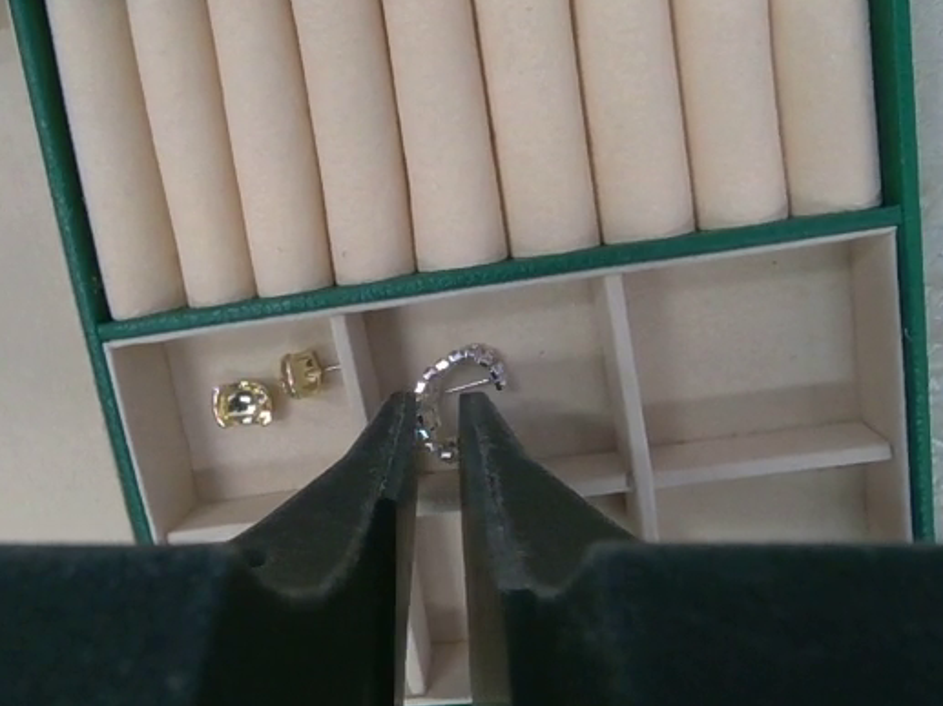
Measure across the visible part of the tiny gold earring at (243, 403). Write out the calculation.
True size ≈ 1.2 cm
Opposite edges: (212, 405), (272, 402)
Size in the image = √((272 − 212)² + (405 − 402)²) = 60 px
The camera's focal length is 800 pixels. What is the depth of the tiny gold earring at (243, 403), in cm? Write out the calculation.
Distance = focal length × true size / size in the image = 800 × 1.2 / 60 = 16.0 cm
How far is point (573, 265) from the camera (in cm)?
13.8
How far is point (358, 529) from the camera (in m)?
0.082
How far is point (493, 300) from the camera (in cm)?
15.8
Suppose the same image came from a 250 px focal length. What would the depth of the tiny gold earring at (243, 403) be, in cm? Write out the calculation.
Distance = focal length × true size / size in the image = 250 × 1.2 / 60 = 5.0 cm
